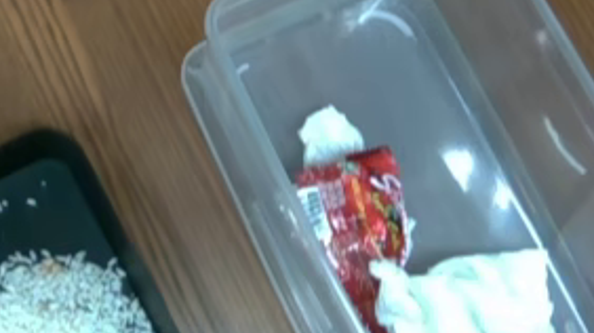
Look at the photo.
Prompt: Tell me: point (424, 157) or point (226, 68), which is nearer the camera?
Response: Point (226, 68)

Prompt: If I'm looking through this camera, how far away is point (60, 296), in m?
Response: 0.397 metres

Prompt: Is the separation between point (321, 234) and the camera under 1 metre?
Response: Yes

Prompt: How far from the camera would you say point (199, 17) is, in m?
Response: 0.461 metres

Prompt: What is the direct line distance between point (321, 234) and point (64, 114), in m?
Response: 0.177 metres

